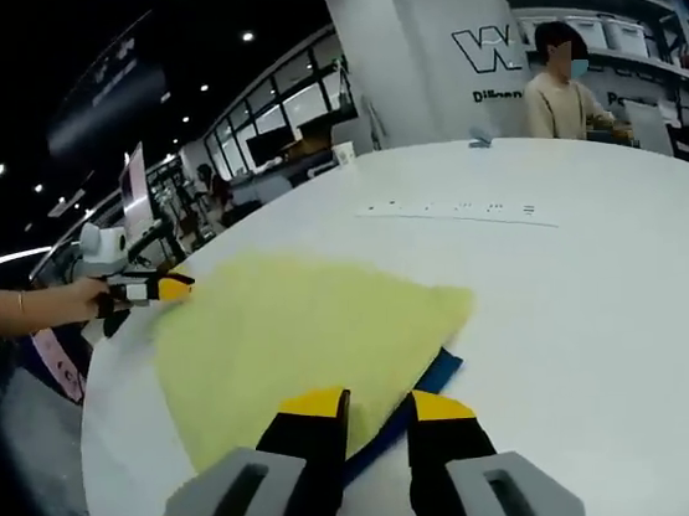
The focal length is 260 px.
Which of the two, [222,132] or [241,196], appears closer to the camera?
[241,196]

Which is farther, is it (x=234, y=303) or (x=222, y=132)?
(x=222, y=132)

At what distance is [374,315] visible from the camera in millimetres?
190

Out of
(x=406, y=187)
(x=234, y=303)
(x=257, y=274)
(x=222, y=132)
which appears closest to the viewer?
(x=234, y=303)

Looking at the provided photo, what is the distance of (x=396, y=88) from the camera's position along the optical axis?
2058mm

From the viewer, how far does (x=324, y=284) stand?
0.254 m

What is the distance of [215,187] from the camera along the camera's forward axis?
338.0cm

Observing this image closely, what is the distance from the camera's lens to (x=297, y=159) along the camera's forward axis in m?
2.187

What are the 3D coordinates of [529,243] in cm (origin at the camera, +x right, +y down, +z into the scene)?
(17.2, -1.6, 20.2)

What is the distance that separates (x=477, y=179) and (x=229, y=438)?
470 mm

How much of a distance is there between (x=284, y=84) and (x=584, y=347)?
4730 millimetres

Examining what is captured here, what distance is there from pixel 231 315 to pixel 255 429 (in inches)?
6.18

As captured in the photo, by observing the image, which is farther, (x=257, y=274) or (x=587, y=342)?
(x=257, y=274)

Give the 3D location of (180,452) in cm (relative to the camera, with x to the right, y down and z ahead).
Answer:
(-13.1, 14.3, 12.9)

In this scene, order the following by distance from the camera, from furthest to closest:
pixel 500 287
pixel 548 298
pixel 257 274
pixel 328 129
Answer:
1. pixel 328 129
2. pixel 257 274
3. pixel 500 287
4. pixel 548 298

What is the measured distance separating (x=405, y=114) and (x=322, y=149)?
0.850m

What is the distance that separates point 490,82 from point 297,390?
263.0cm

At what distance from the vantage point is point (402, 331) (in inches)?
6.54

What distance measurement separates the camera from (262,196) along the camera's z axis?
2.446 m

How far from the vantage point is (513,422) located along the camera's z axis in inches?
3.52

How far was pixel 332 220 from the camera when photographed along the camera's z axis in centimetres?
43.2

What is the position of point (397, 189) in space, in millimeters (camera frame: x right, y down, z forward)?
(96, -128, 465)

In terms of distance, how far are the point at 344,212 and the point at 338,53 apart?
3629 millimetres
